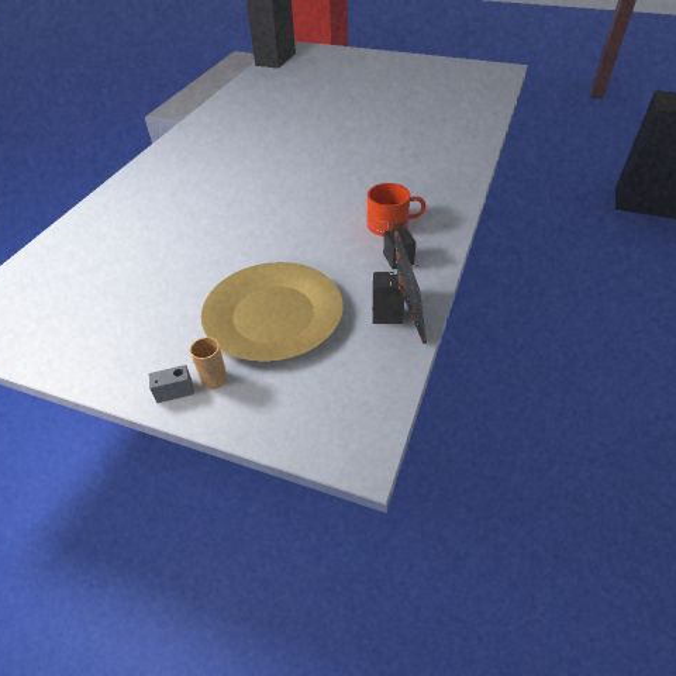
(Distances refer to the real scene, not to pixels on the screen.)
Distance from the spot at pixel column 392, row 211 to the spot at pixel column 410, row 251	0.110 m
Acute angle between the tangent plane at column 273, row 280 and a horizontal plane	15°
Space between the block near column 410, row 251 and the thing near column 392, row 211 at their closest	0.051 m
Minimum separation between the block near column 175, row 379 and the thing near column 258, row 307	0.067 m
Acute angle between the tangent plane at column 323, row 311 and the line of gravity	73°
